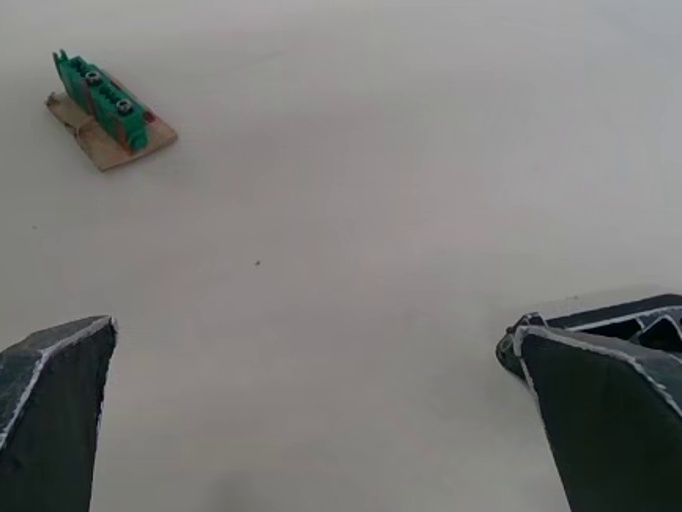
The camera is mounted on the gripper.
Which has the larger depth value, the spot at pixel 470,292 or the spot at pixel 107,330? spot at pixel 470,292
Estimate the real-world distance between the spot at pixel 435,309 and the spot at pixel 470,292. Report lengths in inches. 0.5
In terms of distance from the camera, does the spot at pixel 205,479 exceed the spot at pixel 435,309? No.
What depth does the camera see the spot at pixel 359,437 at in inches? 5.6
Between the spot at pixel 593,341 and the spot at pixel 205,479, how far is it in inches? 3.3
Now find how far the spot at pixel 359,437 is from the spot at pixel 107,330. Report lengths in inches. 2.7
